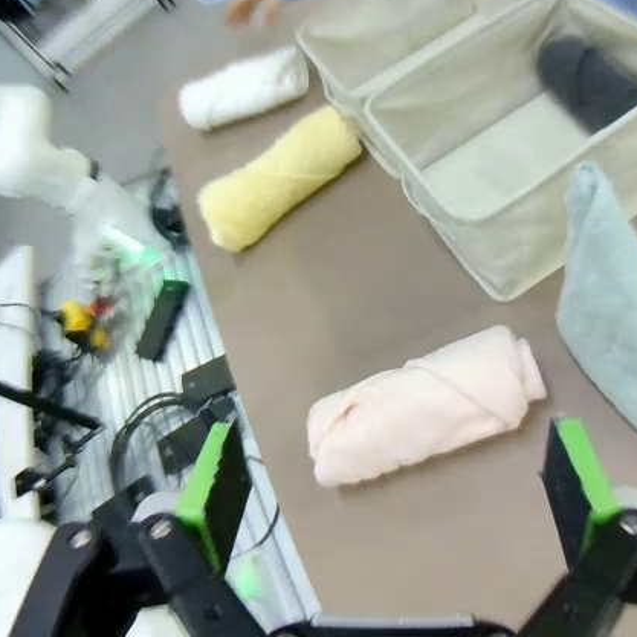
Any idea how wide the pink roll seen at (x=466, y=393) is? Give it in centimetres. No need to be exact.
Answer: approximately 8 centimetres
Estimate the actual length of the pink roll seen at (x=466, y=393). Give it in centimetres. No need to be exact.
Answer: approximately 21 centimetres
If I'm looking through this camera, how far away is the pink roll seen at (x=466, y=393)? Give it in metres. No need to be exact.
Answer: approximately 0.44 metres
